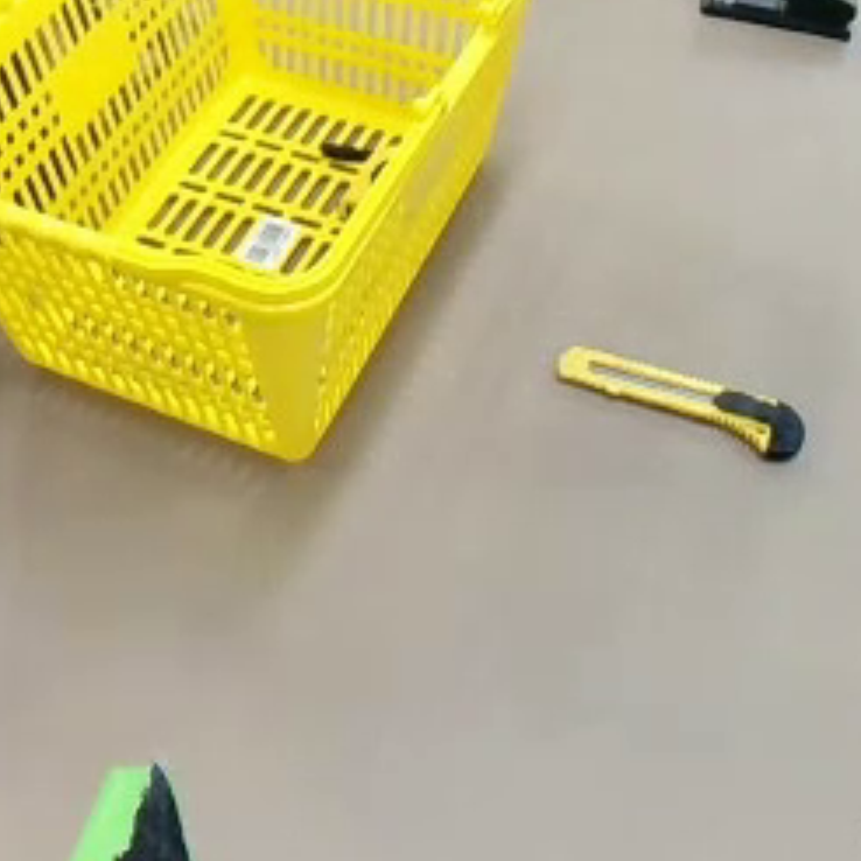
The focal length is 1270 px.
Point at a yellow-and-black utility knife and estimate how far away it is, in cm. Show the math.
Position in the image: (761, 421)
Endpoints: (566, 351), (804, 442)
Size in pixels = √((804 - 566)² + (442 - 351)²) = 255 px
Actual size ≈ 14.6 cm
Distance = focal length × actual size / size in pixels = 1270 × 14.6 / 255 = 72.7 cm
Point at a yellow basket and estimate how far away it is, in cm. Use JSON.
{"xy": [194, 148], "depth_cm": 81.6}
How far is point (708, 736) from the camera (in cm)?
59.3
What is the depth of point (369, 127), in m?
0.834
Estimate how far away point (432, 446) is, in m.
0.692
